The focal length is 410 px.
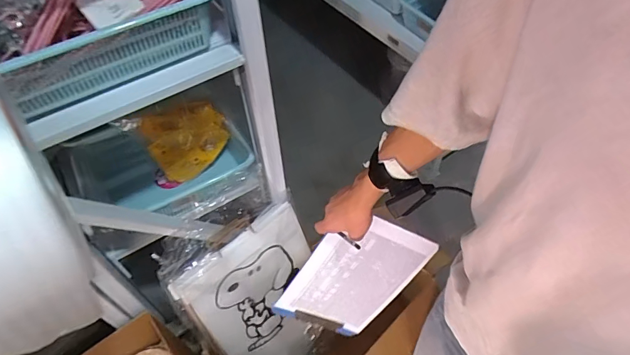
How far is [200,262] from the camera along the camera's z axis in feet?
3.070

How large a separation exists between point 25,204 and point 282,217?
0.698 meters

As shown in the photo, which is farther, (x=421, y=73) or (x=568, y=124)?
(x=421, y=73)

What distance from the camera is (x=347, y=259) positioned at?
2.533 ft

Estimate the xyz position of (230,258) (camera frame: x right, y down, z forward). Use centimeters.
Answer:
(-20.6, 19.8, 99.7)

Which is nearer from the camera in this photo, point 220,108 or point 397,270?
point 397,270

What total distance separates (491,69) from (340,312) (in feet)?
2.096

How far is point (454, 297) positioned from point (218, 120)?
2.396 ft

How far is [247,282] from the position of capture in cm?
105.4

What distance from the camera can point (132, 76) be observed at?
672 mm

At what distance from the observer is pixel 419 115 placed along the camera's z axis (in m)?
0.417

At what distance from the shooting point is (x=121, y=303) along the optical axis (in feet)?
3.172

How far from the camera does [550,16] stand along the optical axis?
24.8cm

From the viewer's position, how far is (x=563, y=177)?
27.7 centimetres

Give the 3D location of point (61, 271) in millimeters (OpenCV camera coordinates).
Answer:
(-272, 101, 438)

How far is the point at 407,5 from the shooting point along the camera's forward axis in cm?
138.4

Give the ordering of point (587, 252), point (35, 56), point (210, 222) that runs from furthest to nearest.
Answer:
point (210, 222), point (35, 56), point (587, 252)

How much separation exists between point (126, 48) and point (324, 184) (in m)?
1.211

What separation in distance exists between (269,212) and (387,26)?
804 mm

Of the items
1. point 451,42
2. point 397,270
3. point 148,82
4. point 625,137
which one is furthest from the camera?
point 397,270

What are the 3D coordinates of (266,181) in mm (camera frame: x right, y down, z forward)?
(-121, 10, 1015)

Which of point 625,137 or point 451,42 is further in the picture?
point 451,42

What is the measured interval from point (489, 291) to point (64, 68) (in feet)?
2.140
